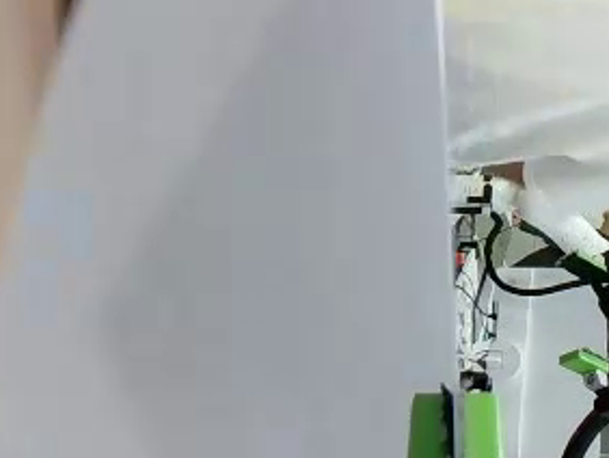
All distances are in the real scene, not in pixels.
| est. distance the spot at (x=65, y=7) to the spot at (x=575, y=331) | 209 centimeters |
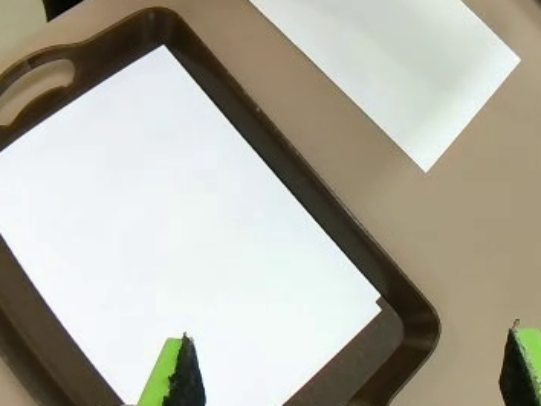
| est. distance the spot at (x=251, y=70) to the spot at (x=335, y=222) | 16 centimeters |
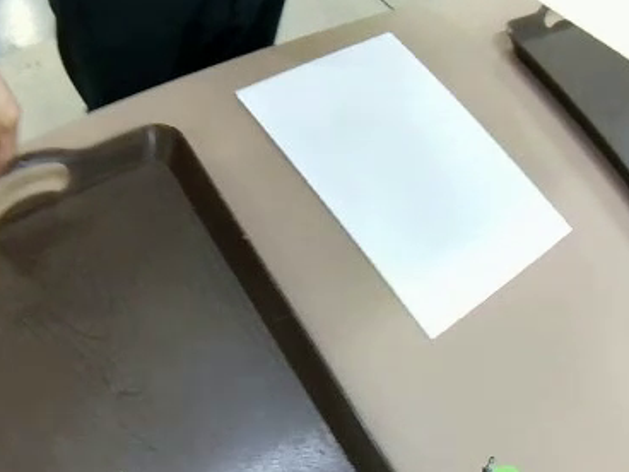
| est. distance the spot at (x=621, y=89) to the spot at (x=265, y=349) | 60 centimeters |
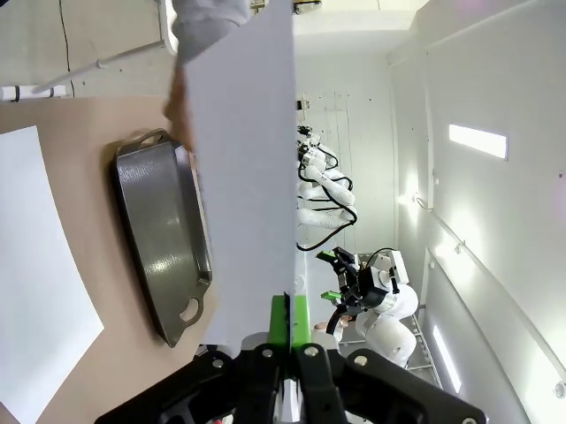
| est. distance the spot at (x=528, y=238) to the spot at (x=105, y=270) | 245 centimeters |
